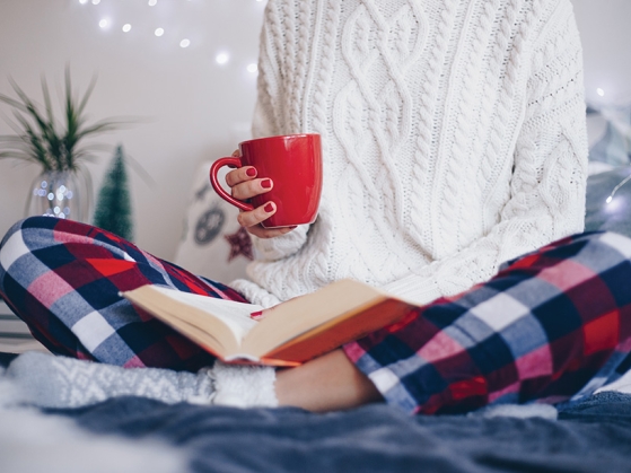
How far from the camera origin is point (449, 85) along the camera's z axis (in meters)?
0.92

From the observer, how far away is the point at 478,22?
924mm

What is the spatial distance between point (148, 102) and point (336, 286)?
68.4 inches

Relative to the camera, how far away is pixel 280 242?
3.16 feet

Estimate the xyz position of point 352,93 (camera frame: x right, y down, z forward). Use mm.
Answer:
(64, -247, 957)

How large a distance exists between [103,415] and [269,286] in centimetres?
51

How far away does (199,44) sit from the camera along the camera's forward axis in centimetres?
193

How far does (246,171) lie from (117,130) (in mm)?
1545

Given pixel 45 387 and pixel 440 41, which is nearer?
pixel 45 387

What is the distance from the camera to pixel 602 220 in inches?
40.4

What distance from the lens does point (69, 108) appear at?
1982 mm

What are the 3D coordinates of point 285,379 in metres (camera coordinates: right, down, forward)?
(-0.03, 0.14, 0.55)

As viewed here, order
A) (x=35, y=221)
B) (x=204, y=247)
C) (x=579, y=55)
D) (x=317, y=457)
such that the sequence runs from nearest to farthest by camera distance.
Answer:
(x=317, y=457) → (x=35, y=221) → (x=579, y=55) → (x=204, y=247)

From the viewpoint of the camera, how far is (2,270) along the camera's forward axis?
2.28 feet

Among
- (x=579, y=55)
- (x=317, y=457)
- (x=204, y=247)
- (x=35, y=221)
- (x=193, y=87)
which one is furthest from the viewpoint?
(x=193, y=87)

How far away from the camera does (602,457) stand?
1.44ft

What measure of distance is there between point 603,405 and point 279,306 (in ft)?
1.39

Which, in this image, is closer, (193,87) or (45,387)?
(45,387)

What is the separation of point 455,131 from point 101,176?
1.61 meters

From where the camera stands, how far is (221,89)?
6.27ft

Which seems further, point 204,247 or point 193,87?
point 193,87

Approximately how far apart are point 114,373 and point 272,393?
0.57 feet

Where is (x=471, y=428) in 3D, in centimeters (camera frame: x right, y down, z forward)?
(14, 17, 49)
